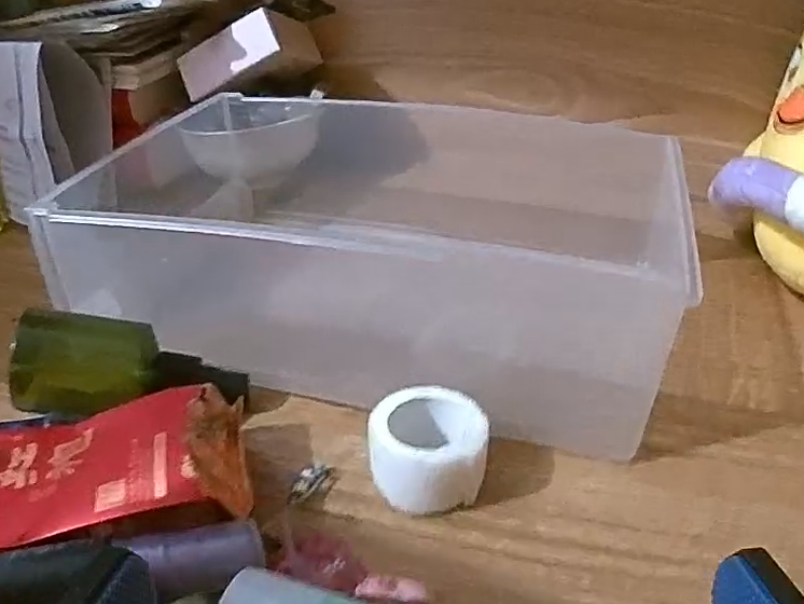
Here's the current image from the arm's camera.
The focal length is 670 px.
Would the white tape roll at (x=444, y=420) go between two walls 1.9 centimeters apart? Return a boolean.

false

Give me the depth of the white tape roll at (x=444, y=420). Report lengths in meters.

around 0.22 meters

